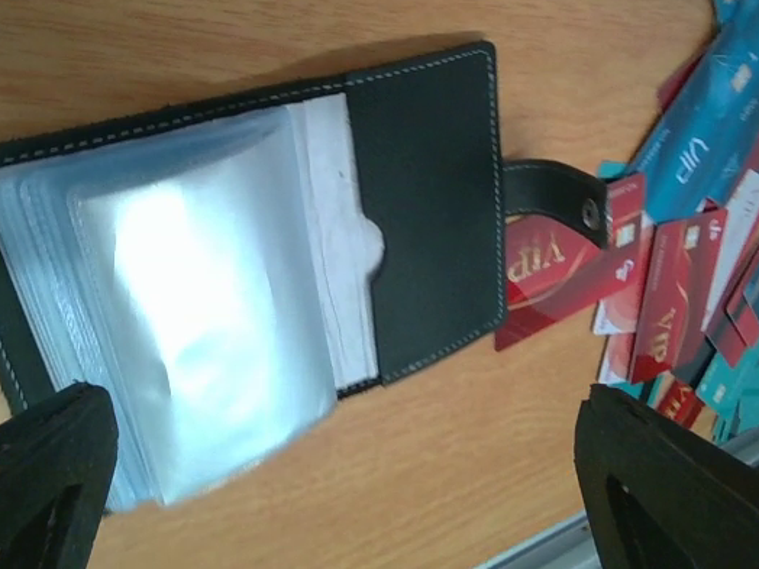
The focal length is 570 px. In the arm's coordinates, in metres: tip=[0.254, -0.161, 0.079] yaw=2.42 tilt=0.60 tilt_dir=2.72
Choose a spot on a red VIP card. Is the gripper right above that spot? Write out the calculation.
Red VIP card: pixel (685, 246)
Where the gripper would land: (229, 303)
Offset right in the picture ≈ 0.227 m
Offset up in the picture ≈ -0.028 m (measured parallel to the ground, though from here the point appears above the landing spot)
Picture right, in the arm's axes = (cos(yaw), sin(yaw)) = (cos(2.42), sin(2.42)) = (-0.751, 0.661)
Picture up, in the arm's axes = (-sin(yaw), cos(yaw)) = (-0.661, -0.751)
Move = offset right × picture right + offset up × picture up = 0.227 × (-0.751, 0.661) + (-0.028) × (-0.661, -0.751) = (-0.152, 0.171) m
Target = tip + move = (0.254, -0.161) + (-0.152, 0.171) = (0.102, 0.010) m
Length of the move = √((-0.152)² + 0.171²) = 0.229 m
Lined up (within 0.02 m)? 0.229 ≥ 0.02, so no
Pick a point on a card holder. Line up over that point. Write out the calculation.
Card holder: pixel (438, 193)
Where the gripper would land: (229, 303)
Offset right in the picture ≈ 0.074 m
Offset up in the picture ≈ 0.016 m
Picture right, in the arm's axes = (cos(yaw), sin(yaw)) = (cos(2.42), sin(2.42)) = (-0.751, 0.661)
Picture up, in the arm's axes = (-sin(yaw), cos(yaw)) = (-0.661, -0.751)
Move = offset right × picture right + offset up × picture up = 0.074 × (-0.751, 0.661) + 0.016 × (-0.661, -0.751) = (-0.066, 0.037) m
Target = tip + move = (0.254, -0.161) + (-0.066, 0.037) = (0.188, -0.124) m
Length of the move = √((-0.066)² + 0.037²) = 0.076 m
Lined up already (within 0.02 m)? 0.076 ≥ 0.02, so no
